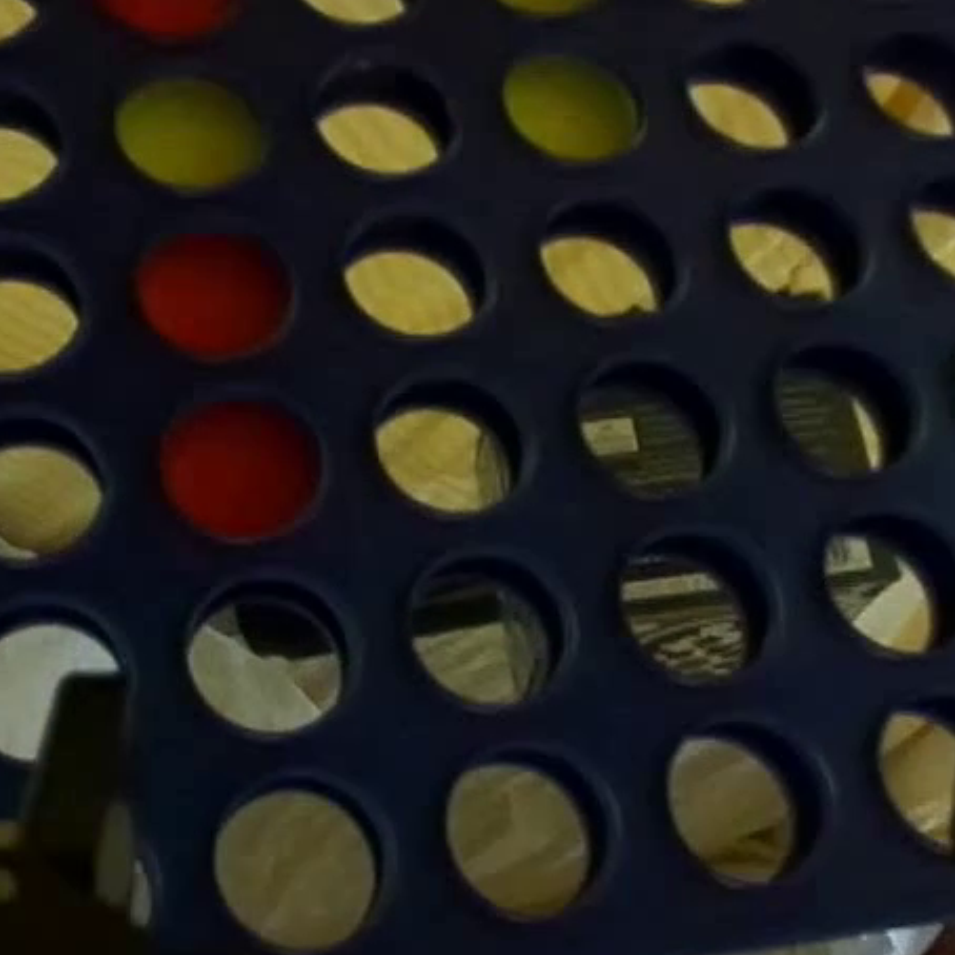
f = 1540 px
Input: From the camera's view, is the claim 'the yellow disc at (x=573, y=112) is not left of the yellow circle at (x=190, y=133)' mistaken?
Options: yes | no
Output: no
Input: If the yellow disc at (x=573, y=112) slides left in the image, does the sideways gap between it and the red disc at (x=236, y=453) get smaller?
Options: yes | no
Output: yes
